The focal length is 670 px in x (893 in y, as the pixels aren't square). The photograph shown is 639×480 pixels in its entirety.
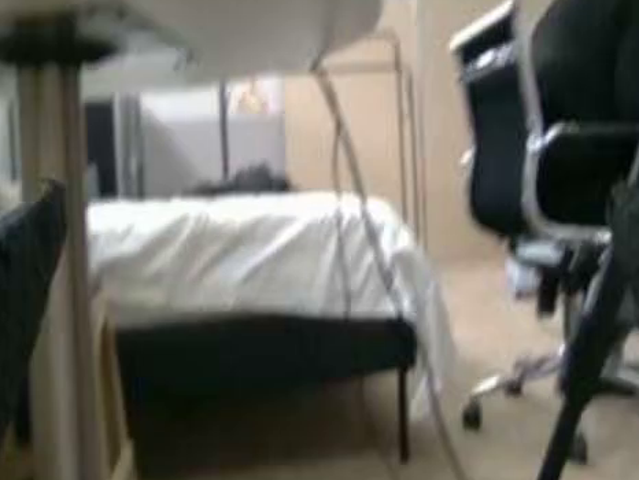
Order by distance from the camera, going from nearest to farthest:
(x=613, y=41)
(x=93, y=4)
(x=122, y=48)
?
(x=93, y=4) → (x=122, y=48) → (x=613, y=41)

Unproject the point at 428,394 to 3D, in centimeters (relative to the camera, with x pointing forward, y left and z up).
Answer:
(171.8, -27.4, -29.2)

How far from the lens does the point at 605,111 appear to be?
5.227 feet

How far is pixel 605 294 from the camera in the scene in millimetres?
587

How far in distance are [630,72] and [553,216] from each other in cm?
30.2

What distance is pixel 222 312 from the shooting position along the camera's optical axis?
1.661 m

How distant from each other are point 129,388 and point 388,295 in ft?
2.196

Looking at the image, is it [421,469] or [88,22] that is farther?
[421,469]

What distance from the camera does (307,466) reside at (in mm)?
1733

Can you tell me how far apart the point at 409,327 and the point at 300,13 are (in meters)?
1.143

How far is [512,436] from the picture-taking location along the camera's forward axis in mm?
1812

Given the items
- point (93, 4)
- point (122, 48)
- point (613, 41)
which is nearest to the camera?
point (93, 4)

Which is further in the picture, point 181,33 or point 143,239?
point 143,239

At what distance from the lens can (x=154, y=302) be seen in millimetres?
1653

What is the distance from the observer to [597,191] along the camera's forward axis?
1605 mm

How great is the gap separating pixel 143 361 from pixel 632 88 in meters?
1.270

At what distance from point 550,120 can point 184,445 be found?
1196 millimetres

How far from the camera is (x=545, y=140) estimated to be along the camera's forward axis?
1589 mm

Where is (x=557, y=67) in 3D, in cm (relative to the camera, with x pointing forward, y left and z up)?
(162.3, -57.2, 31.3)

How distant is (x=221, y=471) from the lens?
1.728 meters

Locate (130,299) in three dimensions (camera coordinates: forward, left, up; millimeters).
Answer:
(1645, 472, -110)

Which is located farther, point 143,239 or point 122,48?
point 143,239

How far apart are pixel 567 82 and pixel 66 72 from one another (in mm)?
1262
